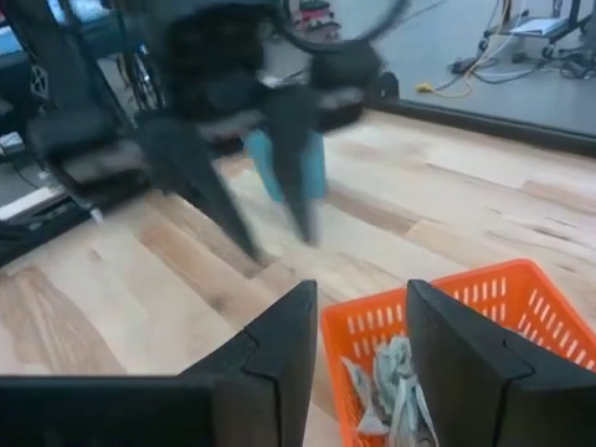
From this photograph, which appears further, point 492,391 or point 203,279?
point 203,279

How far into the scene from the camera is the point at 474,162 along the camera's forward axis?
47.6 centimetres

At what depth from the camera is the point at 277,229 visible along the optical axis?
1.499 ft

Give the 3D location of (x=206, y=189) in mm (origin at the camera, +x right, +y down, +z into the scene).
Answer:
(-44, -17, 201)

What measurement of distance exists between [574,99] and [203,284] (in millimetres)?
2706

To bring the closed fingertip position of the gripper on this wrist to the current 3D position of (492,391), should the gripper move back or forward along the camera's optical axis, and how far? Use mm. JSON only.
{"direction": "back", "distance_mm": 47}

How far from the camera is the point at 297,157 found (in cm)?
21.3

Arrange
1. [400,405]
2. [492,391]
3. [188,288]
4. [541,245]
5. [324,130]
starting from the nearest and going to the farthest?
1. [492,391]
2. [400,405]
3. [324,130]
4. [541,245]
5. [188,288]

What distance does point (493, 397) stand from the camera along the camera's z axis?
0.06 metres

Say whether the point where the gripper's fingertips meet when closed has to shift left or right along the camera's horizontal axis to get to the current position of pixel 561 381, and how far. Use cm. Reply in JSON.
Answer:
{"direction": "right", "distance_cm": 2.0}

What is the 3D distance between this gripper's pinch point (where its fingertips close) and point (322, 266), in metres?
0.29

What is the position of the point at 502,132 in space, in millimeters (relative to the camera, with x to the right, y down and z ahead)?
(262, -117, 502)

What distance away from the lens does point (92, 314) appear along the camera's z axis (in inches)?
16.28

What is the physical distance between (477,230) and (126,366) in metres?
0.34

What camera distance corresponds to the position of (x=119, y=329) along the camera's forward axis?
389 millimetres

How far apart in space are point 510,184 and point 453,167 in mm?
71

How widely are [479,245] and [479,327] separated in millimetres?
324

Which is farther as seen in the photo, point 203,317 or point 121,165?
point 203,317

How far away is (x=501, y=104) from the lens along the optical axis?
246.1 centimetres

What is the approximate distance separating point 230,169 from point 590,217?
0.45 meters

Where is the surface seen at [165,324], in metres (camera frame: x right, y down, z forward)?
(-0.122, 0.094, 0.381)

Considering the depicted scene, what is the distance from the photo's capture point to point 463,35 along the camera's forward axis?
10.676 feet

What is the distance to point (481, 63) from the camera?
3.06 meters

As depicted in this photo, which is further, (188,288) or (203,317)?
(188,288)

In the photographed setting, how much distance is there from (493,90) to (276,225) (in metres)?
2.71

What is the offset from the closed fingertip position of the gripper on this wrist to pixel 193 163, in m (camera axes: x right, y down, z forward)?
(-0.069, -0.049, 0.093)

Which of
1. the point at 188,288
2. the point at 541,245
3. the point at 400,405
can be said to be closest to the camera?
the point at 400,405
